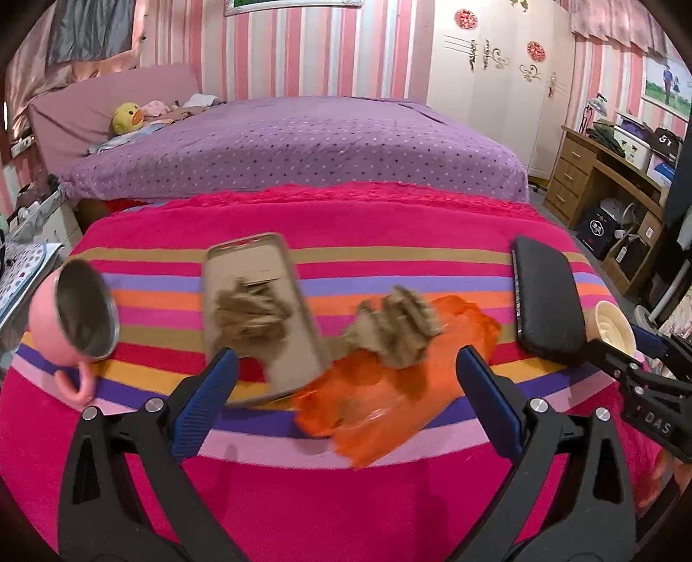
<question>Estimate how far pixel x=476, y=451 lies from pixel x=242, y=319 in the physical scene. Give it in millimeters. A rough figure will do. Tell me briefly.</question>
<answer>Around 159 millimeters, point to point.</answer>
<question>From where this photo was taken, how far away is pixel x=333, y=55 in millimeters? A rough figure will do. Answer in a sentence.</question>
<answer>It's roughly 1920 millimeters from the lens.</answer>
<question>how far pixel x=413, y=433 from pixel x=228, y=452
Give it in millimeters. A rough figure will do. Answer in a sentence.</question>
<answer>I get 105 millimeters.</answer>
